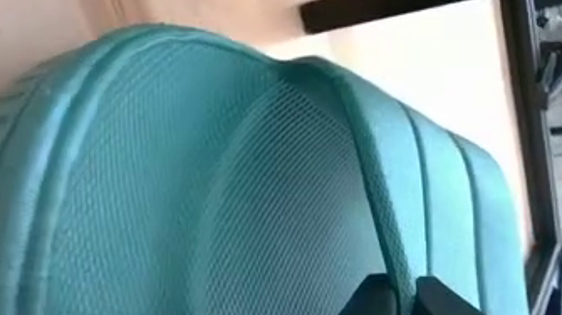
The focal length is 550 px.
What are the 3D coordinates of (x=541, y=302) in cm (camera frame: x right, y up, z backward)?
(20.2, -11.3, -39.4)

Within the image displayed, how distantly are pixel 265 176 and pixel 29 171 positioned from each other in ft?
0.187

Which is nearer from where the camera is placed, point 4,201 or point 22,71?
point 4,201

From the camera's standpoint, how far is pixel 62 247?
0.309 ft

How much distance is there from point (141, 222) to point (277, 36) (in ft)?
0.334

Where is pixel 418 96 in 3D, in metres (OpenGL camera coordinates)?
(0.071, 0.032, -0.278)

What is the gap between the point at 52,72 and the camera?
0.104 metres

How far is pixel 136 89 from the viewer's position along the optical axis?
113mm

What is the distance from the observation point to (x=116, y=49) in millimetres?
112

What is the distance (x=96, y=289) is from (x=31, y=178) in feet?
0.074

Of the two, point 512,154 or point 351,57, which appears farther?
point 512,154

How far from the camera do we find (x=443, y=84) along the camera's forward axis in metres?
0.305

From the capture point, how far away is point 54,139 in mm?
94

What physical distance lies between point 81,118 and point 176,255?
34 millimetres

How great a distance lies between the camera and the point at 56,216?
0.091 metres

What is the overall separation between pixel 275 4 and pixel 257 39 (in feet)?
0.056

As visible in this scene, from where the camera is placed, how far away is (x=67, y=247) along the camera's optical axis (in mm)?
95

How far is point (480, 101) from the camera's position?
1.158ft

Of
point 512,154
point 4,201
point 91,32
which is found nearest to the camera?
point 4,201

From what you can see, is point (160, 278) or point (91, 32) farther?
point (91, 32)

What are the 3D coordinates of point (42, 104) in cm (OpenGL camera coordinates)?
(-3.8, 0.8, -9.7)

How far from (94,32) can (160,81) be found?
3.2cm

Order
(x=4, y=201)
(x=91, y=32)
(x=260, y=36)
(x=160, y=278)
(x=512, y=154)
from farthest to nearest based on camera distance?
(x=512, y=154), (x=260, y=36), (x=91, y=32), (x=160, y=278), (x=4, y=201)
